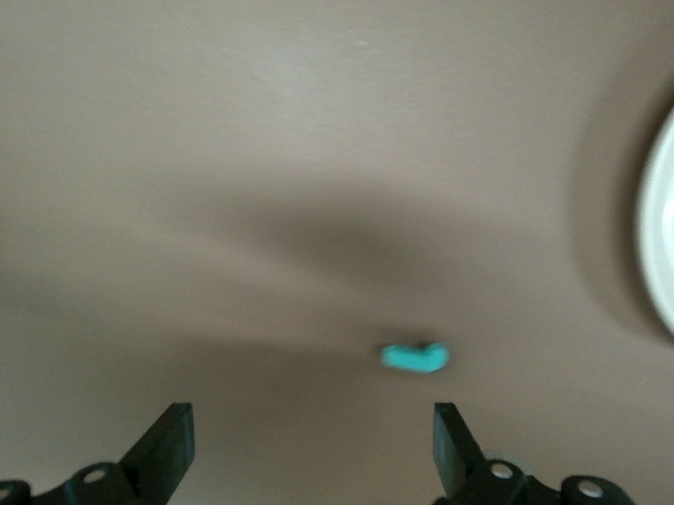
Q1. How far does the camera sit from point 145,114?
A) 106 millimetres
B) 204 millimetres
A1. B

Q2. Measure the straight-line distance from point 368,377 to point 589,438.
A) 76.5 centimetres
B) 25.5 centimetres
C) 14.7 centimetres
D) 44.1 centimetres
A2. C

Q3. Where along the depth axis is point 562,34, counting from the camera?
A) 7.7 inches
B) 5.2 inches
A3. A

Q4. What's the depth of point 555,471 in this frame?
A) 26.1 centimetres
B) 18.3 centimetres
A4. A

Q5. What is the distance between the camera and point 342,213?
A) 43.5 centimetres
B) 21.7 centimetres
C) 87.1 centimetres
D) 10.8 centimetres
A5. B

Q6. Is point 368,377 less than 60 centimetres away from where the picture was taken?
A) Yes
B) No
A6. A

